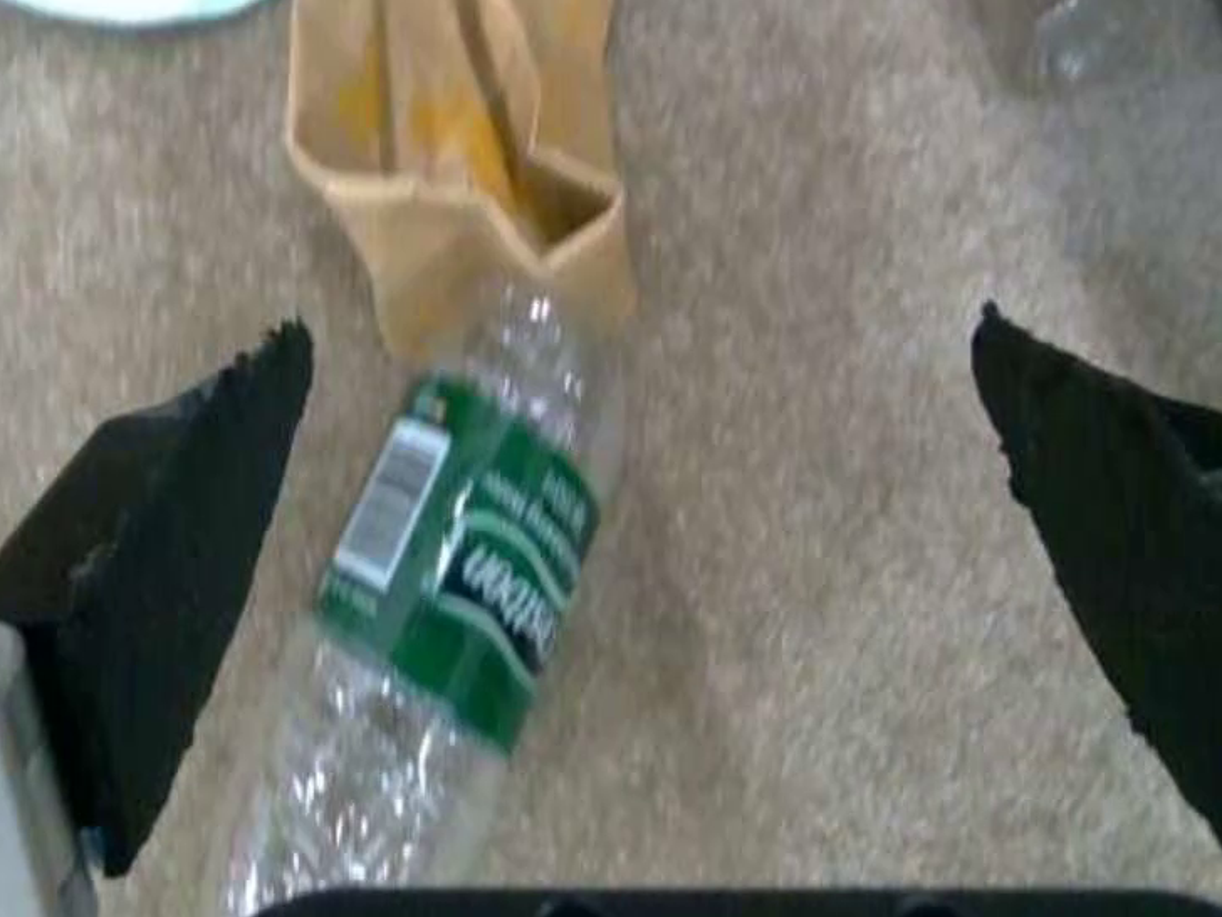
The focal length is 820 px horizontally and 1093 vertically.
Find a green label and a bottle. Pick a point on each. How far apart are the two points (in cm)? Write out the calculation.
Green label: pixel (472, 526), depth ~ 19.7 cm
Bottle: pixel (365, 786), depth ~ 19.0 cm
Offset across the image ~ 5.1 cm
Depth offset = 19.7 - 19.0 = 0.7 cm
Total distance = sqrt(offset across the image**2 + depth offset**2) = sqrt(5.1**2 + 0.7**2) = 5.1 cm
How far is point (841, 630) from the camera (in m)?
0.267
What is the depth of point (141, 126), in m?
0.280
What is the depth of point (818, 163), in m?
0.322
